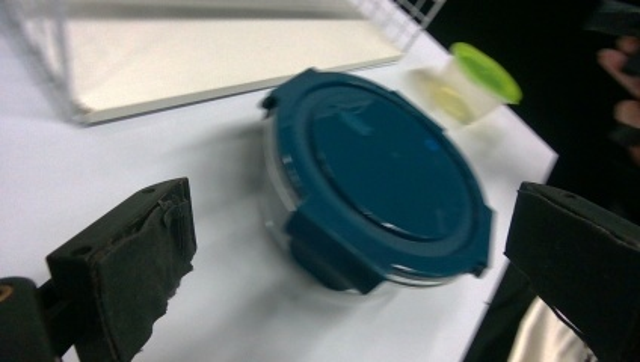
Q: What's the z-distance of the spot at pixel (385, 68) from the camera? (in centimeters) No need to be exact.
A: about 43 cm
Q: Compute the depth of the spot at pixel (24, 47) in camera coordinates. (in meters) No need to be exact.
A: about 0.20 m
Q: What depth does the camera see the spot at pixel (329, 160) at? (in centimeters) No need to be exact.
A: about 17 cm
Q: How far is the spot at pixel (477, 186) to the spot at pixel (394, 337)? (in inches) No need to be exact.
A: about 4 in
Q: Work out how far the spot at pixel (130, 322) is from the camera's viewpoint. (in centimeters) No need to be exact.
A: about 6 cm
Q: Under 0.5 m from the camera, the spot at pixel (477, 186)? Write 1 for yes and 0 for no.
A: 1
